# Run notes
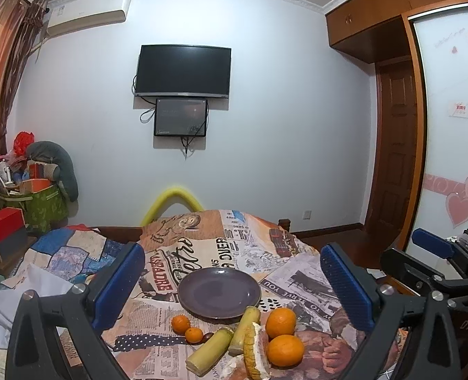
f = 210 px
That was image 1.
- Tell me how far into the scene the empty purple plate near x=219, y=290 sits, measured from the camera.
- 47.3 cm
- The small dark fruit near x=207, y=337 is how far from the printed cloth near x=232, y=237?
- 48.4 cm
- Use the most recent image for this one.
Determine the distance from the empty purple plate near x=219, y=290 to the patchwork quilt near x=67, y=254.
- 78.8 cm
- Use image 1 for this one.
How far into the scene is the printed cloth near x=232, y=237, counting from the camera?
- 79.6 cm
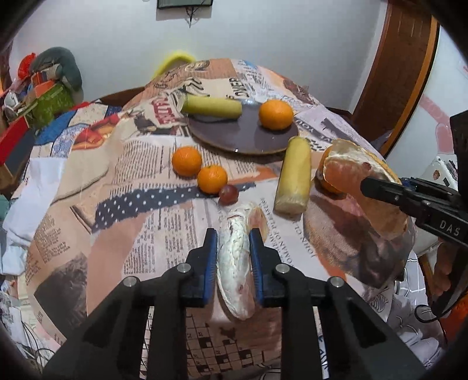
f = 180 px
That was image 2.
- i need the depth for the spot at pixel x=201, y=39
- 102.0 cm
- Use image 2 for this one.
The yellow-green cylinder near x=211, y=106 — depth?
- 28.5 cm
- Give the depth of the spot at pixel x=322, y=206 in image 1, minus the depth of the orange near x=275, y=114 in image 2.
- 180.0 cm
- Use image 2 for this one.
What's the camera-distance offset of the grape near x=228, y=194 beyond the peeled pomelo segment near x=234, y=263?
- 8.6 cm
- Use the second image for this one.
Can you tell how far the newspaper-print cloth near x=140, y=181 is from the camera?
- 18.8 cm
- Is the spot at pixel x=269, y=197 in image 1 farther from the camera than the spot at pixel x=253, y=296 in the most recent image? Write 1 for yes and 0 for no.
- 1
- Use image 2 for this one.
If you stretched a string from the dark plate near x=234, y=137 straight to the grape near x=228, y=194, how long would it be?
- 12.4 cm
